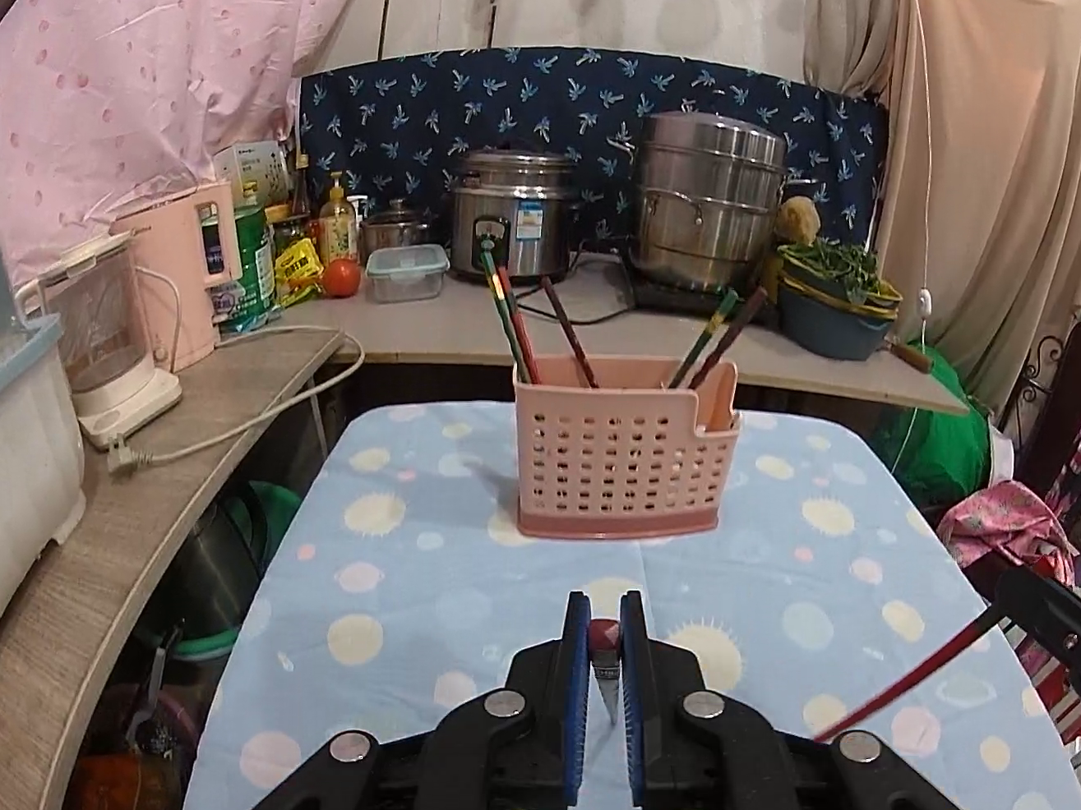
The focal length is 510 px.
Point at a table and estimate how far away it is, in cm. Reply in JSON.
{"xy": [455, 565], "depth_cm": 40.5}
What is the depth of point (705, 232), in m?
0.778
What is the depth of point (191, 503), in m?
0.324
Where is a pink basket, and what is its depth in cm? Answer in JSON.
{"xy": [624, 450], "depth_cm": 39.9}
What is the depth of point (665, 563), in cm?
42.8
